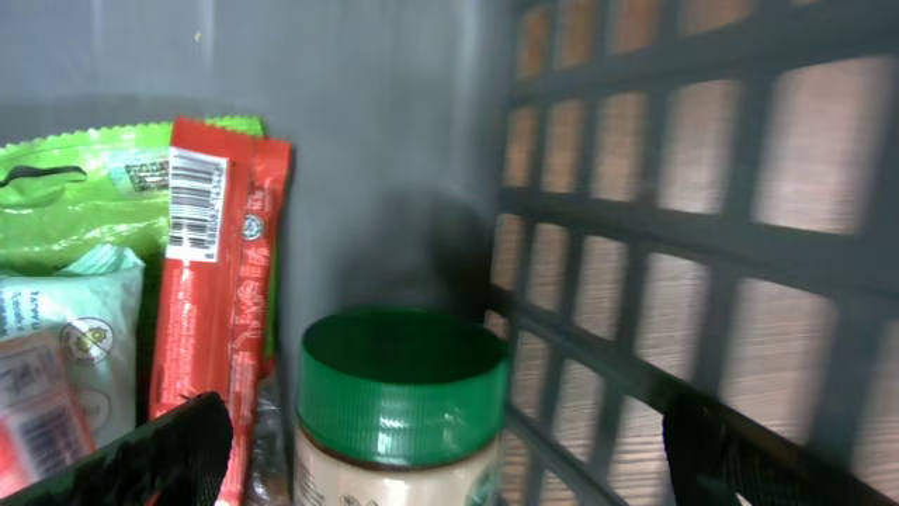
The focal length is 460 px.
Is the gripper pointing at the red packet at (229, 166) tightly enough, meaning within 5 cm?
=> No.
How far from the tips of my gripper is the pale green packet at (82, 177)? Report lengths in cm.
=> 11.8
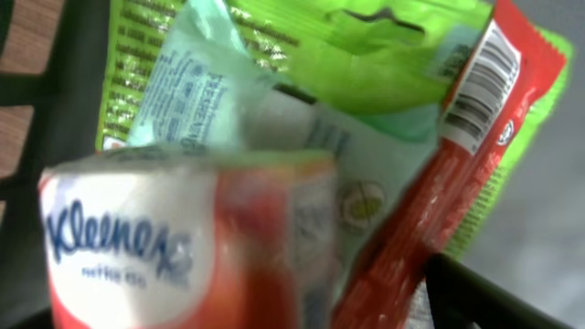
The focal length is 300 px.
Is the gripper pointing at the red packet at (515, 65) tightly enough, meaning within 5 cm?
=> No.
